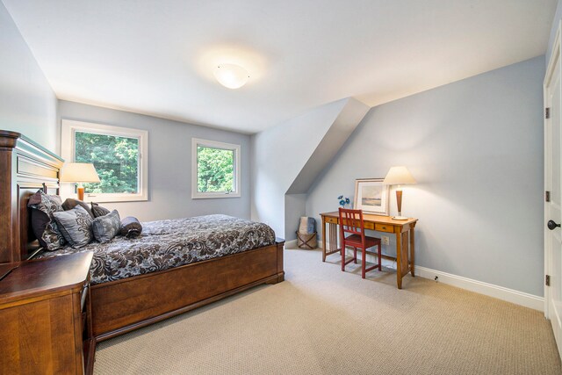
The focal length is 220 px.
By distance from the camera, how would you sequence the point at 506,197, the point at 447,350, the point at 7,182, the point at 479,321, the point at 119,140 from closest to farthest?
the point at 7,182 < the point at 447,350 < the point at 479,321 < the point at 506,197 < the point at 119,140

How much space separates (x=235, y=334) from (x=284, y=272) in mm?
1335

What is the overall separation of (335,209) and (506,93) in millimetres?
2572

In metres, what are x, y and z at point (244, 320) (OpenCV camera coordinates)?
(-0.33, 1.18, 1.98)

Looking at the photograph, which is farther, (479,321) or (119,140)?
(119,140)

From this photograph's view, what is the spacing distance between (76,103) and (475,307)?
5424 mm

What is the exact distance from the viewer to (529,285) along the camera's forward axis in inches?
85.0

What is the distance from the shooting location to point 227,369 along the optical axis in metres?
1.46

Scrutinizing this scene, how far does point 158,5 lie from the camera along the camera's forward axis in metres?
1.52

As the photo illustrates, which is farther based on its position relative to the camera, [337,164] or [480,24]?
[337,164]

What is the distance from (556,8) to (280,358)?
3.11 metres

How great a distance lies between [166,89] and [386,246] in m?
3.67

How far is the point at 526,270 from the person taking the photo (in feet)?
7.17

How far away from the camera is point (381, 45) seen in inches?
77.0

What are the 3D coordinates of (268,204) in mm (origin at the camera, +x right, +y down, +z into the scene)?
(-264, 346, 4617)

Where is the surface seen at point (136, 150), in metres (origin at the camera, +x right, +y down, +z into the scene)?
(-2.38, -0.61, 3.66)

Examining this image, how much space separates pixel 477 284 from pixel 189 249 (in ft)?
10.1

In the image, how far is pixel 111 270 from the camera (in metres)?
1.67

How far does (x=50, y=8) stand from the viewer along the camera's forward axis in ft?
5.06

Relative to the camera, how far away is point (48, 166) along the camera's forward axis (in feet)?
7.39

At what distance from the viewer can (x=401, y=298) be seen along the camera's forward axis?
2.35m

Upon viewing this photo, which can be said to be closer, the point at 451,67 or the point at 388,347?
the point at 388,347

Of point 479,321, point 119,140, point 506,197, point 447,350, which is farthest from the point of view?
point 119,140
